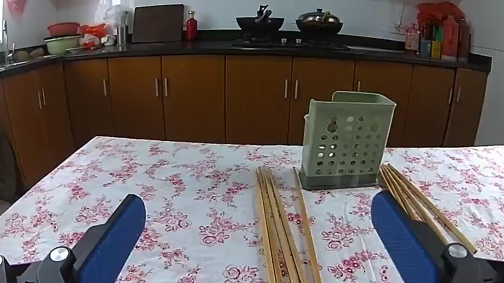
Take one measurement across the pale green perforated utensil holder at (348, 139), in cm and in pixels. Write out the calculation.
True size: about 15.5 cm
Edges: (341, 188), (353, 91)
Size in pixels = sqrt((353 - 341)^2 + (188 - 91)^2) = 98 px
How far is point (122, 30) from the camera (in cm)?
186.8
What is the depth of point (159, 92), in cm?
153.4
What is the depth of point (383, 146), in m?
0.390
